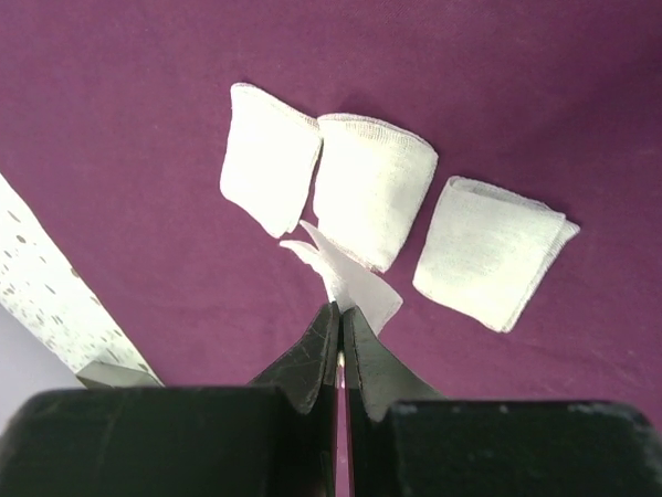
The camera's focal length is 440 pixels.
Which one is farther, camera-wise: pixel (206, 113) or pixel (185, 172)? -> Pixel (185, 172)
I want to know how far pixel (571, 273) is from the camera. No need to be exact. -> 16 cm
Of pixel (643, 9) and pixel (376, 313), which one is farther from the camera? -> Pixel (376, 313)
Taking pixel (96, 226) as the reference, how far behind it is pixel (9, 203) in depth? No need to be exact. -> 9 cm
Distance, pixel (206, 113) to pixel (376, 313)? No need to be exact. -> 14 cm
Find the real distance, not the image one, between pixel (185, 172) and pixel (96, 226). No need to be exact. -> 16 cm
